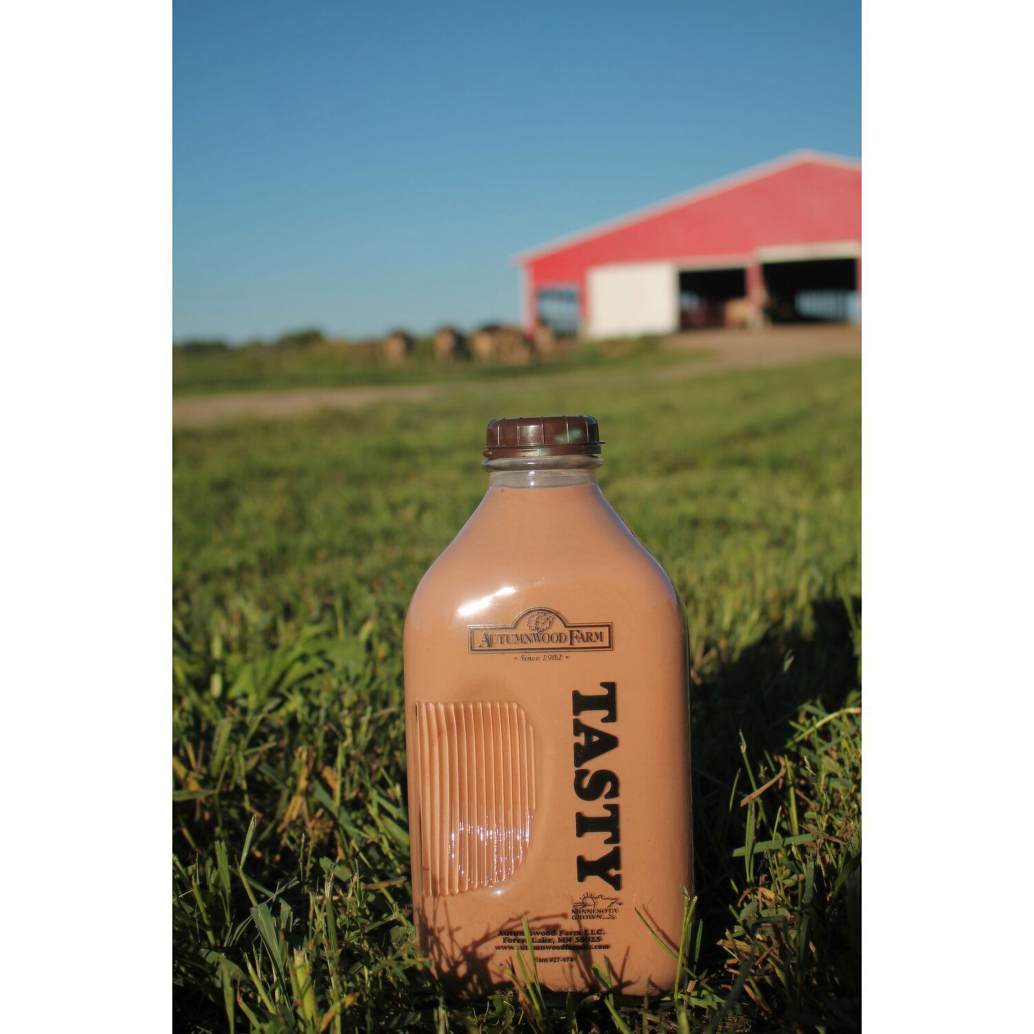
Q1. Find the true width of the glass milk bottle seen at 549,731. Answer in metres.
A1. I'd put it at 0.117 metres.

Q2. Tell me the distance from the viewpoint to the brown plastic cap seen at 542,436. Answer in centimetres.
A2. I'd estimate 64.5 centimetres.

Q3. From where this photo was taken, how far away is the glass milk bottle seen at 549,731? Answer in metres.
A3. Somewhere near 0.648 metres.

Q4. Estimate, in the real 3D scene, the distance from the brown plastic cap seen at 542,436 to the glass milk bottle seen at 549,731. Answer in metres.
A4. It's about 0.124 metres.

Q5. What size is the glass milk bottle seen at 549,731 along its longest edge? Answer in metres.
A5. It comes to about 0.241 metres.

